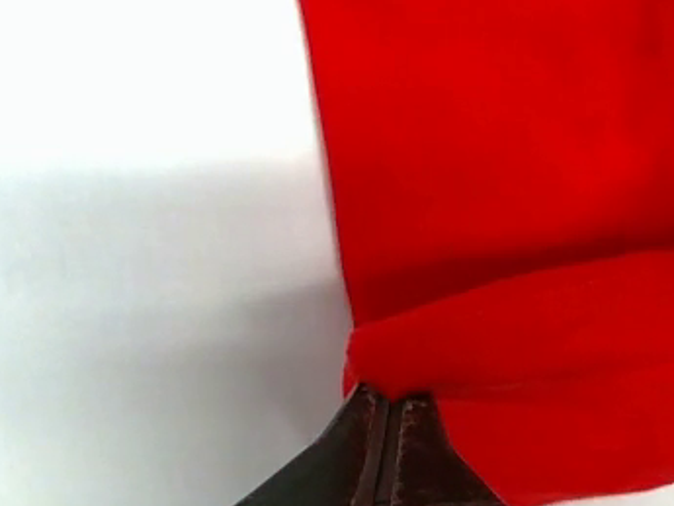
Q: Is pixel (440, 467) nearer to the point the photo was taken from than pixel (389, 249)?
(a) Yes
(b) No
A: a
Q: Camera-to-pixel (325, 295) range?
(a) 0.976 metres
(b) 2.007 metres
(c) 0.474 metres
(d) 0.231 metres
A: d
Q: Find the distance between pixel (61, 2) and pixel (325, 295).
(a) 0.047 metres
(b) 0.103 metres
A: b
Q: What distance separates pixel (61, 2) from the camera?
(a) 0.208 metres
(b) 0.457 metres
(c) 1.003 metres
(d) 0.095 metres
A: a
Q: what depth is pixel (432, 155) at
(a) 0.365 metres
(b) 0.592 metres
(c) 0.225 metres
A: c
Q: dist pixel (653, 165) to pixel (432, 155)?
(a) 0.041 metres
(b) 0.069 metres
A: b
Q: Pixel (653, 165) — depth?
(a) 0.230 metres
(b) 0.130 metres
(c) 0.405 metres
A: a
Q: What depth does the camera see pixel (462, 149) at?
(a) 0.225 metres
(b) 0.031 metres
(c) 0.060 metres
(d) 0.116 metres
A: a
